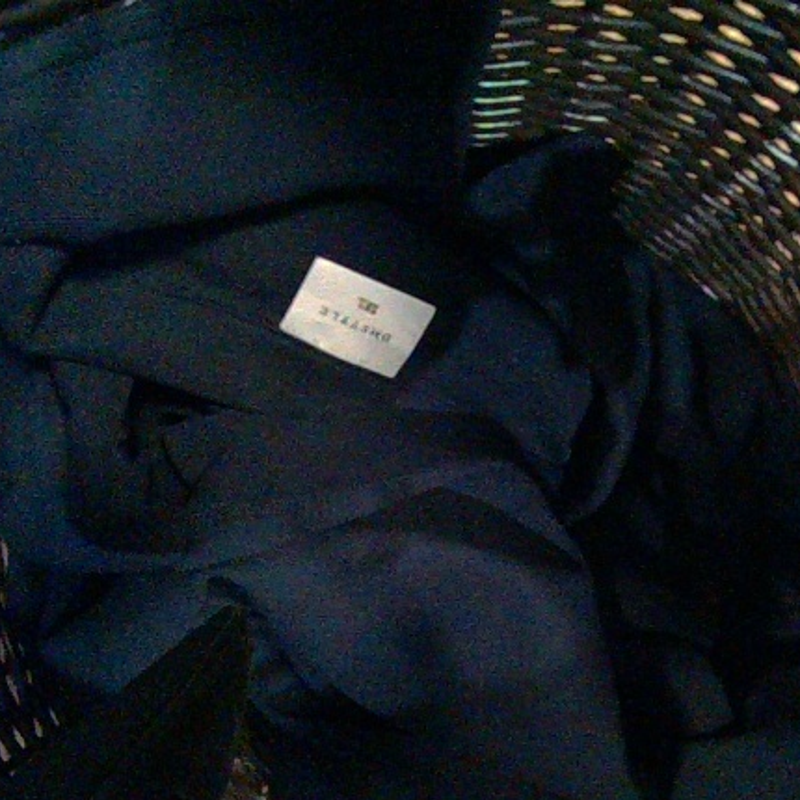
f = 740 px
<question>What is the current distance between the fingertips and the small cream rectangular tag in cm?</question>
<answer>13.1 centimetres</answer>
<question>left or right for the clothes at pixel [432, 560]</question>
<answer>left</answer>
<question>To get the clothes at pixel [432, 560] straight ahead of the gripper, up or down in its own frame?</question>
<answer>down</answer>
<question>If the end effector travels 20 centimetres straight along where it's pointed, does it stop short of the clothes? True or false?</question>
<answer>false</answer>
